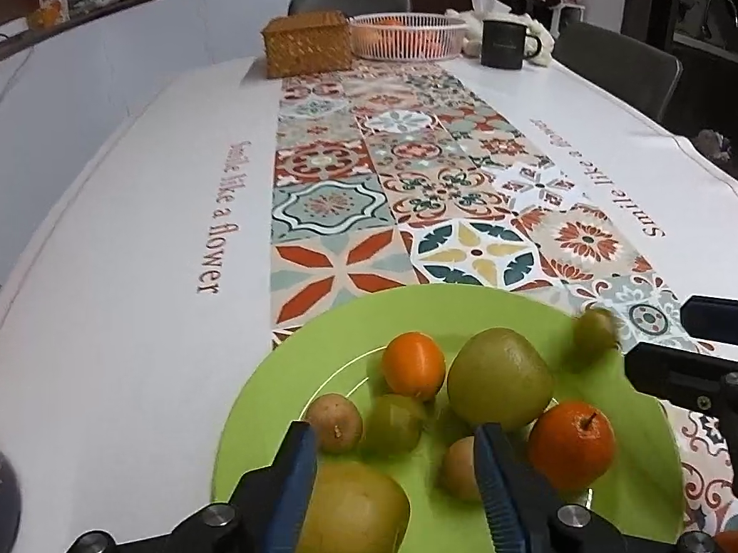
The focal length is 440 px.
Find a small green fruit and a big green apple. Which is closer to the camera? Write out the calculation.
Small green fruit: at (597, 332), depth: about 21.5 cm
Big green apple: at (498, 377), depth: about 18.2 cm
Comparison: 18.2 < 21.5
Closer to the camera: big green apple
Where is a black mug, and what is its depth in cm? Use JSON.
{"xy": [508, 42], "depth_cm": 68.6}
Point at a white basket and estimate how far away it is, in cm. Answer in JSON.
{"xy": [408, 35], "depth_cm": 69.0}
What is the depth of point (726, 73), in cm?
149.8
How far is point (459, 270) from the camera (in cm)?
30.2
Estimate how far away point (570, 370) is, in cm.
22.4
